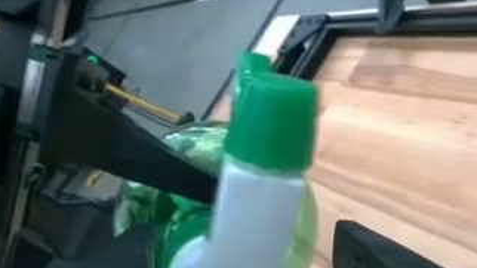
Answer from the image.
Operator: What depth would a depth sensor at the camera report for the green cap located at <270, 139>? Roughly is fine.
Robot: 81 mm.
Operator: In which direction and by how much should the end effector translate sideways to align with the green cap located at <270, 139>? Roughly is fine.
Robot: Right by 1 mm.
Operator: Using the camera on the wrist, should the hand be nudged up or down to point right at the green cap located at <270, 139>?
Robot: Up.
